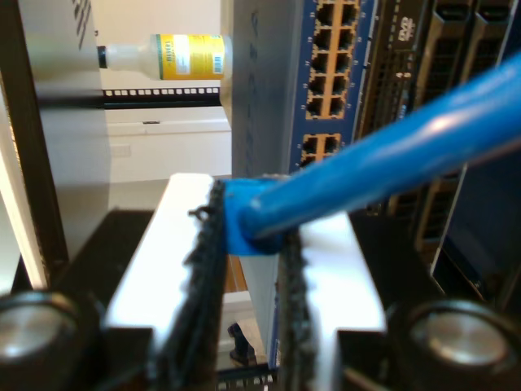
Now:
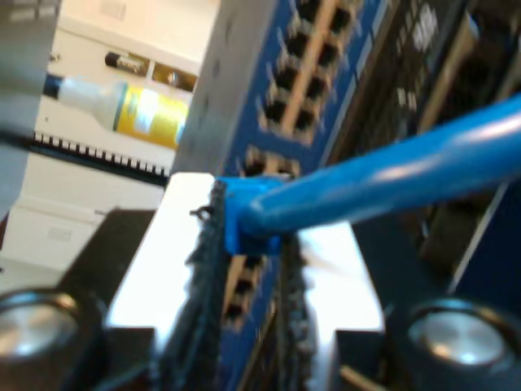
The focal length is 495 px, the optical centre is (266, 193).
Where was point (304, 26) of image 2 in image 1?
[321, 49]
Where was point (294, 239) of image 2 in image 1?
on the gripper
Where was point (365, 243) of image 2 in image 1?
on the gripper
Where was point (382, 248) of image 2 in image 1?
on the gripper
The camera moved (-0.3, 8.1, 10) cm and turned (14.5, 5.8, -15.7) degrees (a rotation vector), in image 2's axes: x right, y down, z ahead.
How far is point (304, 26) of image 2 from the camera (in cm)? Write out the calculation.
In image 1: (321, 49)
Lens distortion: small
Without the rotation = (321, 49) rotated by (-14.5, -5.8, 15.7) degrees = (288, 190)
Disparity in y = 190 − 26 = 164 px
Pixels from centre = 190 − 193 = -3 px
Depth = (focal length × move down − pixels from centre × move ahead) / disparity = (495 × 8.1 − (-3) × 10) / 164 = (4009.5 − (-30)) / 164 = 4039.5 / 164 = 24.6 cm
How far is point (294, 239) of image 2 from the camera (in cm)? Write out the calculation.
In image 1: it moves with the camera, so can't triangulate
Depth ≈ 8.3 cm
